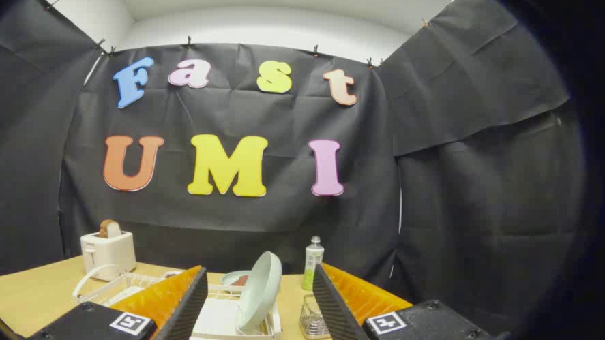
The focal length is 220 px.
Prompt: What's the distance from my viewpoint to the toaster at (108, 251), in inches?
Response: roughly 16.1 in

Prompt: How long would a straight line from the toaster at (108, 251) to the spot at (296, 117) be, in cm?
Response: roughly 104.0 cm

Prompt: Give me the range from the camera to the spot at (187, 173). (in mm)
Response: roughly 867 mm

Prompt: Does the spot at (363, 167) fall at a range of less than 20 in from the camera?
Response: nope

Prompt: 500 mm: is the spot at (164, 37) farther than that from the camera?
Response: yep

